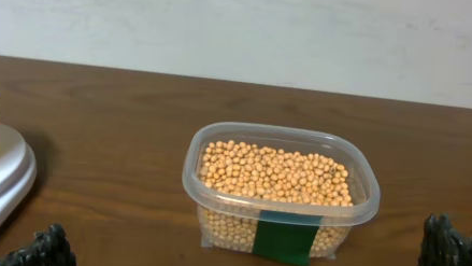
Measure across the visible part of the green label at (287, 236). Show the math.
Actual span ≈ 4.5 cm
Edges: (257, 229), (313, 242)
Span in pixels = √((313 − 257)² + (242 − 229)²) = 57 px
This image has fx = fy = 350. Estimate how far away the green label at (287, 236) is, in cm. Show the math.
Depth = focal length × actual span / span in pixels = 350 × 4.5 / 57 = 27.6 cm
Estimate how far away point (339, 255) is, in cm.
30.9
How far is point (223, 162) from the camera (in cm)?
31.5
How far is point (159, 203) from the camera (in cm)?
34.1
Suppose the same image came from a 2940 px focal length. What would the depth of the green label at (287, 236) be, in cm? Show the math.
Depth = focal length × actual span / span in pixels = 2940 × 4.5 / 57 = 232.1 cm
